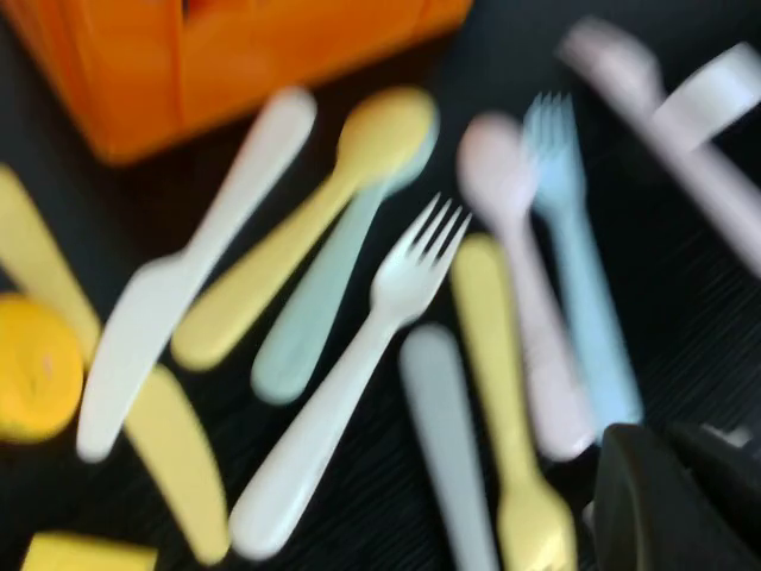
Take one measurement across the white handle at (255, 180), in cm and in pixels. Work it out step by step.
Physical span ≈ 2.0 cm
Endpoints: (231, 166), (270, 189)
Apparent span = √((270 − 231)² + (189 − 166)²) = 45 px
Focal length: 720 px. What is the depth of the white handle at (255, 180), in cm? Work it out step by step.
Distance from the camera = focal length × physical span / apparent span = 720 × 2.0 / 45 = 32.0 cm
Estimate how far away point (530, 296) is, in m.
0.325
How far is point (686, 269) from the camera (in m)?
0.347
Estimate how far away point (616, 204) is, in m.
0.355
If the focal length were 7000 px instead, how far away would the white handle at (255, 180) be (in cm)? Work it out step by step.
Distance from the camera = focal length × physical span / apparent span = 7000 × 2.0 / 45 = 311.1 cm
